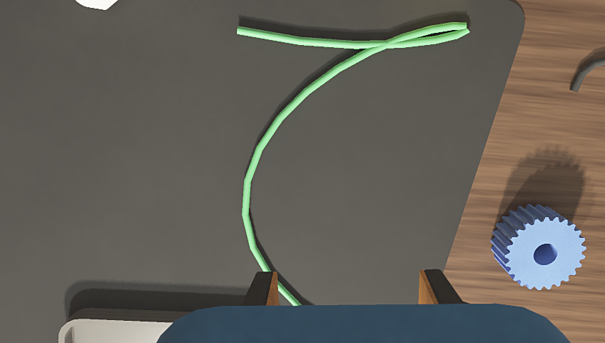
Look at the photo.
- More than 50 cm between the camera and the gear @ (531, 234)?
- No.
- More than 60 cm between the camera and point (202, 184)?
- No.
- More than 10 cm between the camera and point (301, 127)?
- Yes.
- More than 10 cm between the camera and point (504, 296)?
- Yes.
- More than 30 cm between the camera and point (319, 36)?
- No.
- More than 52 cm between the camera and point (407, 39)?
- No.
